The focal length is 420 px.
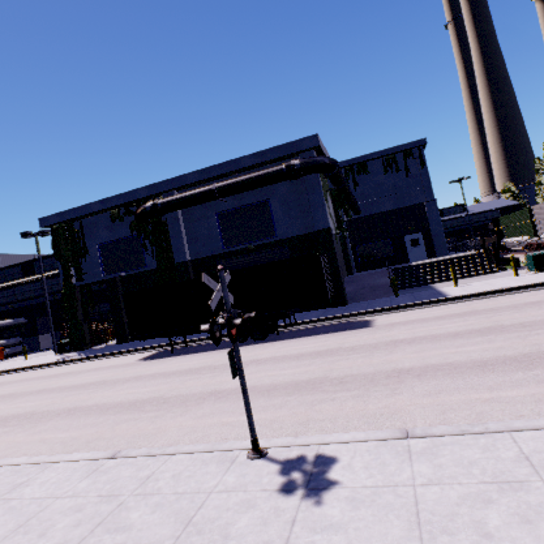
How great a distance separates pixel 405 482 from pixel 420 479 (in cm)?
18

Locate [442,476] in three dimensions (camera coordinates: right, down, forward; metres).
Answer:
(1.90, 2.29, 4.95)

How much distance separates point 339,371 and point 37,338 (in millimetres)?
42533

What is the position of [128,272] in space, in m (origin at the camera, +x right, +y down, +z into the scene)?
(-10.76, -0.05, 30.39)

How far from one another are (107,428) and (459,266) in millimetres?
27042

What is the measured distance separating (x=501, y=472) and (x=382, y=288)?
24126 mm

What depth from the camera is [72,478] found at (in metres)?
6.78

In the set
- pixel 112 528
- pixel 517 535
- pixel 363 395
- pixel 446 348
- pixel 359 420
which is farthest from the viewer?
pixel 446 348

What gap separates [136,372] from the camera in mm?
17852

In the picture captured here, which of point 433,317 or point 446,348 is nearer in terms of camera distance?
point 446,348

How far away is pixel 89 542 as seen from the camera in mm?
4814

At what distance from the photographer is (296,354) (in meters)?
15.1

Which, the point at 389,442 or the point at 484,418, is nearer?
the point at 389,442

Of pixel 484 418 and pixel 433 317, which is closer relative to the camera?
pixel 484 418

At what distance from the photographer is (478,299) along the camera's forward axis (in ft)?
65.2

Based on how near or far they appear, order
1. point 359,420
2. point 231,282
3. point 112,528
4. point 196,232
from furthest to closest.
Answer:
point 196,232 > point 231,282 > point 359,420 > point 112,528

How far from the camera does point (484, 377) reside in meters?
8.92

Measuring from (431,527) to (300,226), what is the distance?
23575 millimetres

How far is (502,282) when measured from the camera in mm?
22445

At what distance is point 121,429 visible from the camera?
32.4 feet

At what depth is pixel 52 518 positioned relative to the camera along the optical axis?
5.52 meters

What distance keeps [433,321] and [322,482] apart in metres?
12.5

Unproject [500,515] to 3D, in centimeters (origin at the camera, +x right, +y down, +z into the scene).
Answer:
(209, 225, 412)
